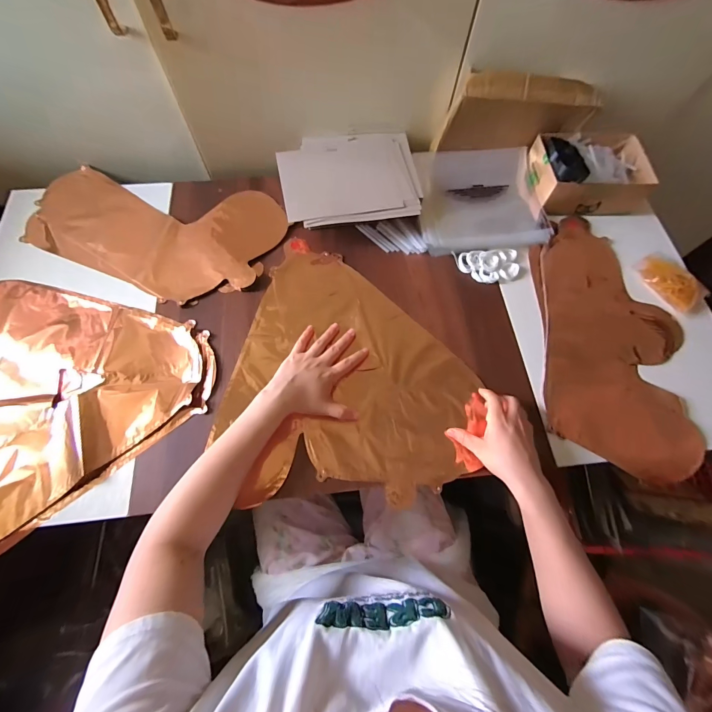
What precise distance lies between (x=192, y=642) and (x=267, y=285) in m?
0.446

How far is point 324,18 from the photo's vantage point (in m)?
0.678

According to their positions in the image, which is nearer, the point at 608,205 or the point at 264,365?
the point at 264,365

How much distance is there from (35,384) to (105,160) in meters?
0.729

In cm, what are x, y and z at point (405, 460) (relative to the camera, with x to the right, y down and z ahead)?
(6.6, 14.0, 45.5)

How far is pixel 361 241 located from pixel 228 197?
0.886 ft

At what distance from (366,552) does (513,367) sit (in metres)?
0.394

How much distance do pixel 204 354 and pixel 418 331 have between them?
0.322 m

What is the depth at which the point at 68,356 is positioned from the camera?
1.629 feet

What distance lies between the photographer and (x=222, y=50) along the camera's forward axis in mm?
620

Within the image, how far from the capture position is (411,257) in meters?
0.589

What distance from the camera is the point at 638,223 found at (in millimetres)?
654

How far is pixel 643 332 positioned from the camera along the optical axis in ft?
1.809

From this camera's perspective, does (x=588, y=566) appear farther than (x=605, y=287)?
No

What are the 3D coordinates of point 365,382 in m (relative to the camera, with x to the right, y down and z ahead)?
(0.014, 0.040, 0.502)

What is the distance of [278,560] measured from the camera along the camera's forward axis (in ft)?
1.888

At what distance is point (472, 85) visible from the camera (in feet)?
1.744

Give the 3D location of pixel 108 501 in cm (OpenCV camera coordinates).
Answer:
(-31.3, 18.4, 43.0)

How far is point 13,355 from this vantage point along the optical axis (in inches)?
19.26

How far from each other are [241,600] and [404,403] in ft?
2.199

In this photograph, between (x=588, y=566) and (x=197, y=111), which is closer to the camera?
(x=588, y=566)

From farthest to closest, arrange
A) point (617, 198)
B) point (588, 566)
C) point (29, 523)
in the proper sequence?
point (617, 198) → point (29, 523) → point (588, 566)

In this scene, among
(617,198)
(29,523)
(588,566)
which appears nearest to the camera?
(588,566)
